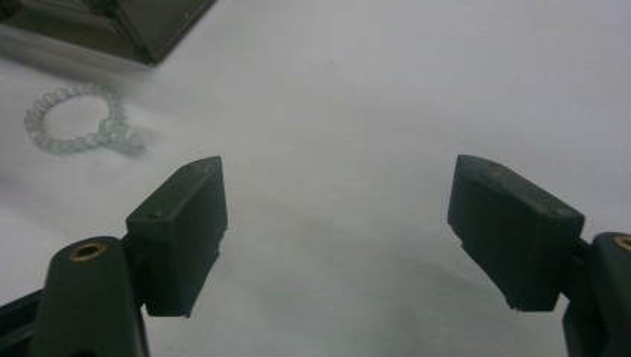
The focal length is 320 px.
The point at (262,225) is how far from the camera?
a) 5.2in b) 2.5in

a

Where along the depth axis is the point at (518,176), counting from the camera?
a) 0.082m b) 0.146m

a

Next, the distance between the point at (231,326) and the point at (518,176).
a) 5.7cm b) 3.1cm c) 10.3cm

c

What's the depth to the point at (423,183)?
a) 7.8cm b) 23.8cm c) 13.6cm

c

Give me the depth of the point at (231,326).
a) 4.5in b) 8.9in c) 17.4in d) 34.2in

a

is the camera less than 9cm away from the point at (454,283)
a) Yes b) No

b

